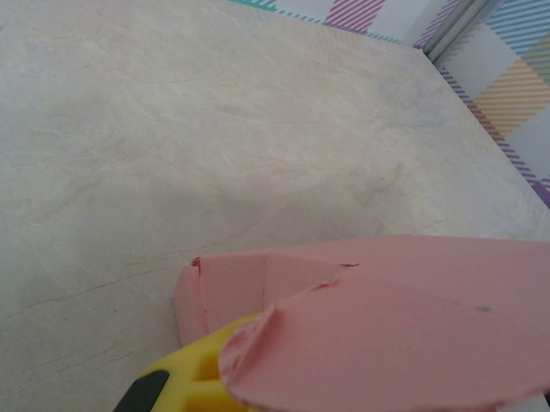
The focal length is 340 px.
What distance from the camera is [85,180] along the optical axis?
0.196 meters

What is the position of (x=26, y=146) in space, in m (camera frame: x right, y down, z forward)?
(-0.140, -0.035, 0.192)

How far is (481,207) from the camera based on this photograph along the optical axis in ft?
1.201

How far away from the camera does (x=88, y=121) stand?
0.219 meters

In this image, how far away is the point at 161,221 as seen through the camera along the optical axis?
0.662 feet

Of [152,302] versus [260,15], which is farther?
[260,15]

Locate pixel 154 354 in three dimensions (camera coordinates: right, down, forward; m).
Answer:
(-0.056, 0.071, 0.162)

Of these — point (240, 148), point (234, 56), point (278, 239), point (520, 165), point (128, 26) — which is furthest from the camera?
point (520, 165)

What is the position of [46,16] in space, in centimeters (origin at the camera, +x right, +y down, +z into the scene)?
(-17.0, -14.5, 25.5)

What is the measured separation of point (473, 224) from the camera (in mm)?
341

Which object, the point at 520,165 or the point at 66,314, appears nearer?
the point at 66,314

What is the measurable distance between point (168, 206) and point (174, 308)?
6.4 cm

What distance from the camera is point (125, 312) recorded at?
0.166 metres

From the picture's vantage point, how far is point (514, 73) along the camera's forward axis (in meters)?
0.527

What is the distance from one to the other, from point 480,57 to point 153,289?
64.4 centimetres

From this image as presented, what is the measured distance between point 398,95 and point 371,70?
0.159 feet

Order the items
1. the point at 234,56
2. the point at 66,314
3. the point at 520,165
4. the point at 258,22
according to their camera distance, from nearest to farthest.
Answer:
the point at 66,314 → the point at 234,56 → the point at 258,22 → the point at 520,165

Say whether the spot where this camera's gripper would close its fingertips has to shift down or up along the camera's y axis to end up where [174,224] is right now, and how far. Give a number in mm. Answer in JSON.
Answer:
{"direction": "up", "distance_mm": 25}

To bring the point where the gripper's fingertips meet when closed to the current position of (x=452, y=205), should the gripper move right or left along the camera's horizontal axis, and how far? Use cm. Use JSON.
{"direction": "right", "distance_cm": 18.6}

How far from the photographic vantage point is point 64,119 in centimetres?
21.2

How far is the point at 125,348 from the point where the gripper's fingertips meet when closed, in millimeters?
100

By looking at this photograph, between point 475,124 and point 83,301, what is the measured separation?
53.7 cm

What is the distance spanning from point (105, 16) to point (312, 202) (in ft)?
0.770

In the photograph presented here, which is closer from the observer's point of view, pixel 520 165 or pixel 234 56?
pixel 234 56

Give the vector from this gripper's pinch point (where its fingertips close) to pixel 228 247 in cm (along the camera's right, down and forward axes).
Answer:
(-2.7, -1.0, 11.7)

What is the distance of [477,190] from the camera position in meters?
0.385

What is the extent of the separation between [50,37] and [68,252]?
0.176 metres
